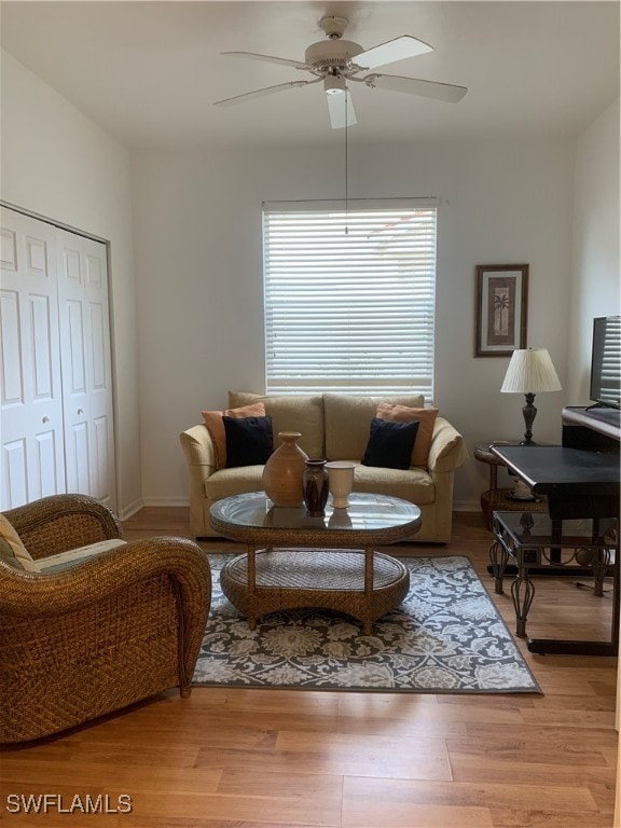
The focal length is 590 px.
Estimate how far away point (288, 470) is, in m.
2.977
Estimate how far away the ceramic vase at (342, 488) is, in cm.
302.0
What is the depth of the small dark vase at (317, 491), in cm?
288.3
